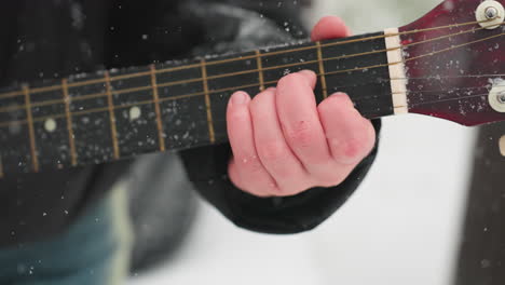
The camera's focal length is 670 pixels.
**Tell me the actual length of the fret wire at pixel column 69, row 123. Tell me briefly.**
Maybe 48 mm.

